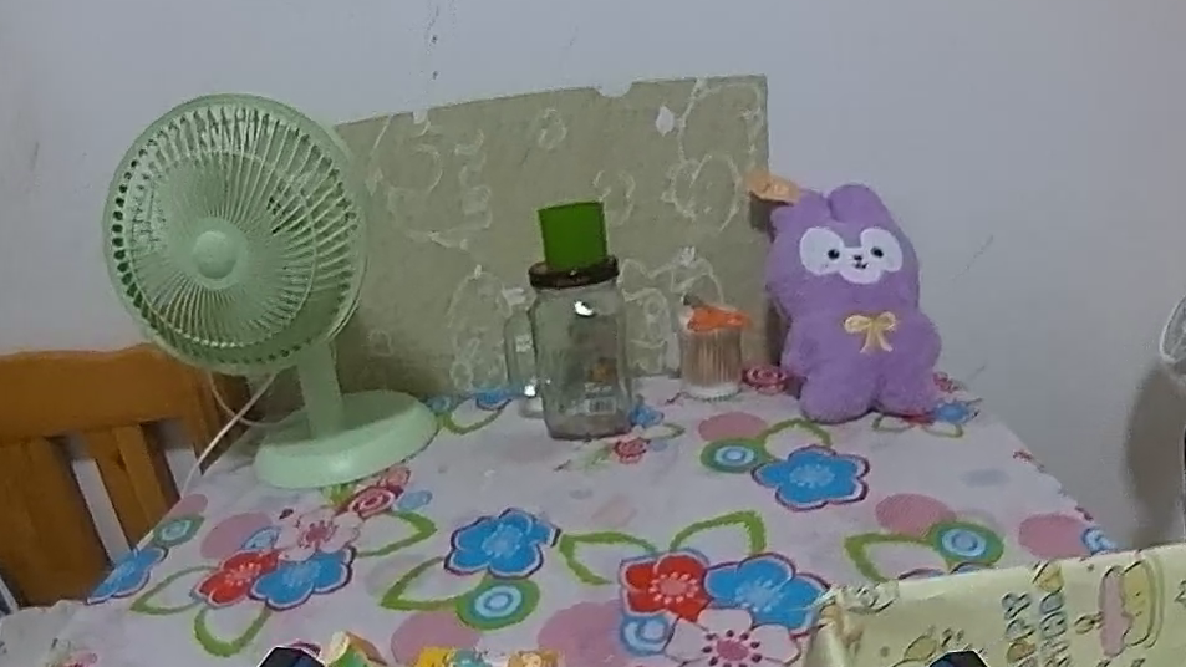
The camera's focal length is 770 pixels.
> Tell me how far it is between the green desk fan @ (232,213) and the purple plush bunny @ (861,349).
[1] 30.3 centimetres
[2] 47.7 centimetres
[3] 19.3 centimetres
[2]
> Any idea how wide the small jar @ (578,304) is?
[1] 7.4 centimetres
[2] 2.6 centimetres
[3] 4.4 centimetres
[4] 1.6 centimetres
[1]
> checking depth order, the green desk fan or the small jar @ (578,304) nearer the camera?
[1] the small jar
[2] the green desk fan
[2]
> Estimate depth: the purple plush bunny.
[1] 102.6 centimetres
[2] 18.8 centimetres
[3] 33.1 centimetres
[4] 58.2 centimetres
[4]
